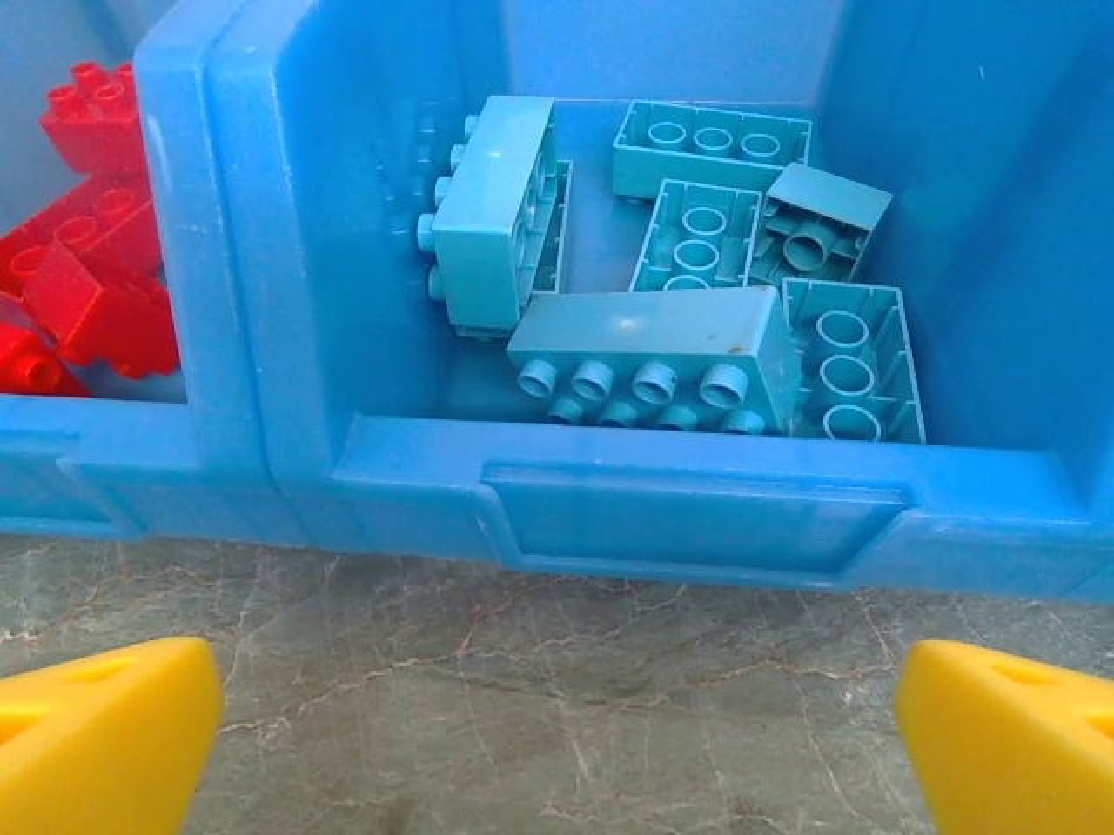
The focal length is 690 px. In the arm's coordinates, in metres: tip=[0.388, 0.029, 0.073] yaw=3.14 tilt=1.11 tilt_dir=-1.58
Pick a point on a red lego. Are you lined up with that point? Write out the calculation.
Red lego: pixel (91, 122)
Going straight down, the gripper lands at: (560, 768)
Error right in the picture ~ -0.147 m
Error up in the picture ~ 0.177 m
Picture right, in the arm's axes = (cos(yaw), sin(yaw)) = (cos(3.14), sin(3.14)) = (-1.000, 0.002)
Picture up, in the arm's axes = (-sin(yaw), cos(yaw)) = (-0.002, -1.000)
Move = error right * picture right + error up * picture up = -0.147 * (-1.000, 0.002) + 0.177 * (-0.002, -1.000) = (0.147, -0.177) m
New position = tip + move = (0.388, 0.029) + (0.147, -0.177) = (0.535, -0.148) m
Distance to move = sqrt(0.147**2 + (-0.177)**2) = 0.230 m
Lined up (within 0.02 m)? 0.230 >= 0.02, so no
